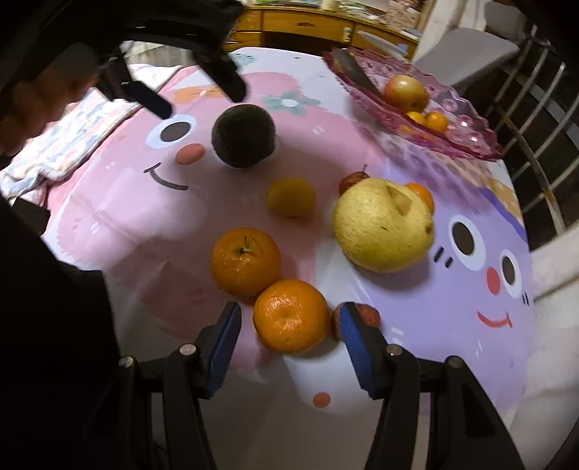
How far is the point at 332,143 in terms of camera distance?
0.221 meters

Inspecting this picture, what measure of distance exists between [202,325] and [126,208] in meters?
0.141

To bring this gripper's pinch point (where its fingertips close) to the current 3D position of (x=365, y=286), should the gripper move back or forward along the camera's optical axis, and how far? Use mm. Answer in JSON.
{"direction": "forward", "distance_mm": 32}

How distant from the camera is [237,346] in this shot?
0.454 feet

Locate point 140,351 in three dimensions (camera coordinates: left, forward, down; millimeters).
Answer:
(116, 128, 79)

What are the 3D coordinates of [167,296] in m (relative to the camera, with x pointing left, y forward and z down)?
(0.094, 0.147, 0.036)

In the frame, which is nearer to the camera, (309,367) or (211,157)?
(309,367)

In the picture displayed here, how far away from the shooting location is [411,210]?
0.125 m

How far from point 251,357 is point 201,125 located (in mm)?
252

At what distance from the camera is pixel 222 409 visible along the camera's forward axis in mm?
119

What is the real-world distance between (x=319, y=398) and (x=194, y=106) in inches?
14.11

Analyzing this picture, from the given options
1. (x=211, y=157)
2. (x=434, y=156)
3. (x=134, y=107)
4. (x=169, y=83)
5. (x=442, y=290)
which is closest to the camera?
(x=442, y=290)

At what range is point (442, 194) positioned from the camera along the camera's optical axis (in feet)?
0.687

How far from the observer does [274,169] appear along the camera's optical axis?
0.652 ft

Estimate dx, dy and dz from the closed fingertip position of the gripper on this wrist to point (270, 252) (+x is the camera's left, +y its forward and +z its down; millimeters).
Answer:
(13, 5, -34)

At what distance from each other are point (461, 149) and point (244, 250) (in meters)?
0.211

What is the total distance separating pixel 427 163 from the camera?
0.228 m

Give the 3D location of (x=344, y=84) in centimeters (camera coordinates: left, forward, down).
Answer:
(-5.8, 18.4, -17.6)

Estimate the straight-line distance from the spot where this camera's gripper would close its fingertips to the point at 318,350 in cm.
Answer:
4.1

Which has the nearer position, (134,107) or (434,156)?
(434,156)

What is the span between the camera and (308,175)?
0.199 meters

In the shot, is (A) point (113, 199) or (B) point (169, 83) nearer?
(A) point (113, 199)

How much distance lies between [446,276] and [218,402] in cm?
21.7

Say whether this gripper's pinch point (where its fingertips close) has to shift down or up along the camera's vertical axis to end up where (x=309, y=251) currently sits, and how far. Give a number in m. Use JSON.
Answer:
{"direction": "up", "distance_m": 0.034}

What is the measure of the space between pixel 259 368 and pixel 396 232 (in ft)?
0.405

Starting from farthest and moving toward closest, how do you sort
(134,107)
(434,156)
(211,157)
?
(134,107) > (434,156) > (211,157)

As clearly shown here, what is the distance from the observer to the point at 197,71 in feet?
0.967
